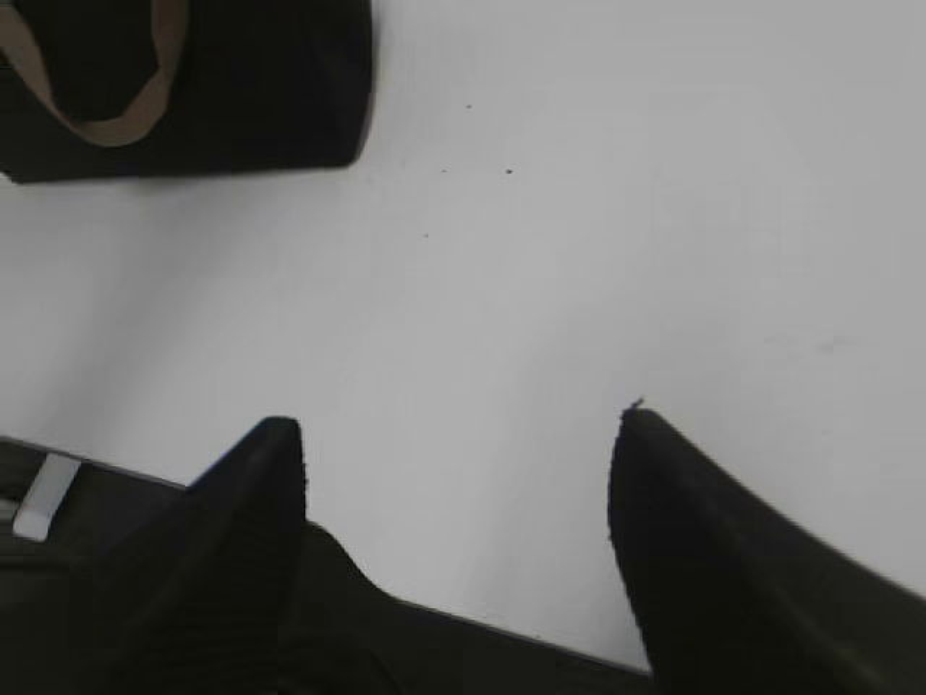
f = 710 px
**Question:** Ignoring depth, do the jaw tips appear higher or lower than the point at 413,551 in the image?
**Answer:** Higher

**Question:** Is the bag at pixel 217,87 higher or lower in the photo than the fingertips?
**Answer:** Higher

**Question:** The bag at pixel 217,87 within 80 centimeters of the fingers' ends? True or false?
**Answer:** True

